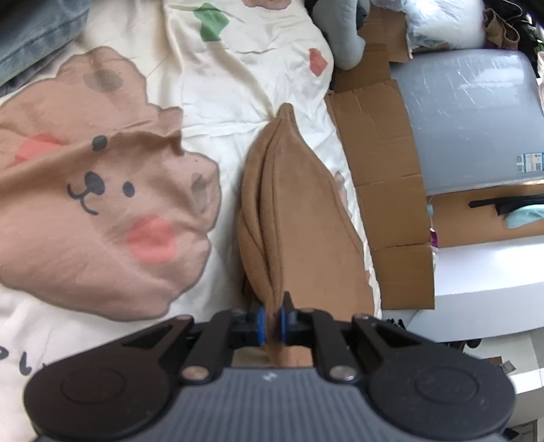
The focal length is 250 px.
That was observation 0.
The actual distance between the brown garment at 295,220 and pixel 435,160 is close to 0.577 meters.
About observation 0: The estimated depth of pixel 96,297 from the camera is 0.106 meters.
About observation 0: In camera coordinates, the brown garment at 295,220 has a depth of 0.283 meters.
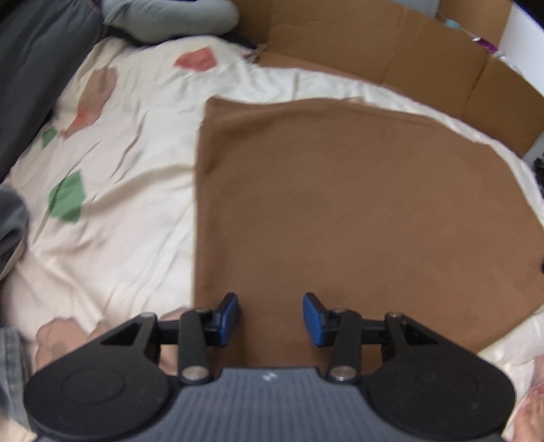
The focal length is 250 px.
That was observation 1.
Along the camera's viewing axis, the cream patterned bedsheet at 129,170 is 0.229 meters out.
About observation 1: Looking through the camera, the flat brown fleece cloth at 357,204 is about 0.219 meters away.
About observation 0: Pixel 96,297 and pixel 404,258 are 0.753 meters apart.
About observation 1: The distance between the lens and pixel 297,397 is 0.049 meters.
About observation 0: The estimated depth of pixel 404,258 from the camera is 0.671 meters.
